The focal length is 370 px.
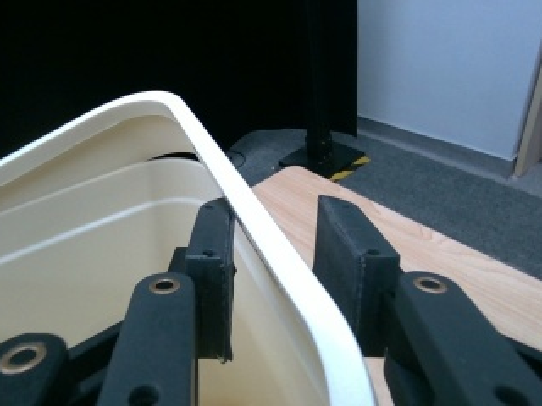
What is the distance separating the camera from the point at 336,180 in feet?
5.396

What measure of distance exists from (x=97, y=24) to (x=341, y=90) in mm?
963

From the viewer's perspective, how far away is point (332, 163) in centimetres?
170.8

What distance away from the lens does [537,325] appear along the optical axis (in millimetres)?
392

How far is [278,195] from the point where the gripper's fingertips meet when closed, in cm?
53.2

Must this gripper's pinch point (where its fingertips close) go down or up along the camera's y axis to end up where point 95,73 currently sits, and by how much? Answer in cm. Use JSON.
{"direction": "up", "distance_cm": 44.1}

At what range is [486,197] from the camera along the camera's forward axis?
1410 millimetres

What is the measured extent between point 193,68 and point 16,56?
1.991 feet

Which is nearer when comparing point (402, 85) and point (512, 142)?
point (512, 142)

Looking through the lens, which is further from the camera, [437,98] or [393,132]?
[393,132]

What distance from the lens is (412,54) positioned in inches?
59.85

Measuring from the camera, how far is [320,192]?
633 mm

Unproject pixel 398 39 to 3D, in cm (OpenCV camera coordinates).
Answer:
(51.9, -66.7, 153.5)

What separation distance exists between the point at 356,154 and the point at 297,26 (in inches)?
24.50

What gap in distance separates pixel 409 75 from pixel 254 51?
65.4 centimetres

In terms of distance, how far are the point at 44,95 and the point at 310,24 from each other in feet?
3.210

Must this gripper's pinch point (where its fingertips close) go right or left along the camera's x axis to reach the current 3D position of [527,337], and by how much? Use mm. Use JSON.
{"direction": "right", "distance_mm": 255}

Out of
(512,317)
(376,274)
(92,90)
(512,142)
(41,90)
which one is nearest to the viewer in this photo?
(376,274)

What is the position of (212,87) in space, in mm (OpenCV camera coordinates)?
(-244, -481, 1509)

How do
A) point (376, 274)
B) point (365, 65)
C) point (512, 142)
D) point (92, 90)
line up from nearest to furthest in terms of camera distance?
point (376, 274) < point (92, 90) < point (512, 142) < point (365, 65)

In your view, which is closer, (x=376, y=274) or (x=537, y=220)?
(x=376, y=274)

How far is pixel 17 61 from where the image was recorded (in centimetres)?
103.0

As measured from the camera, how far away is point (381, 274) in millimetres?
78

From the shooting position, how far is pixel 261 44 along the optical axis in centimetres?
154.4

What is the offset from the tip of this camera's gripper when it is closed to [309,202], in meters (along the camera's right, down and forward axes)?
(0.061, -0.010, 0.503)

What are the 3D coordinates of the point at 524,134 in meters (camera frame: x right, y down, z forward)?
(0.896, -0.244, 1.366)

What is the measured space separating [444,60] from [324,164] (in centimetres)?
61.4
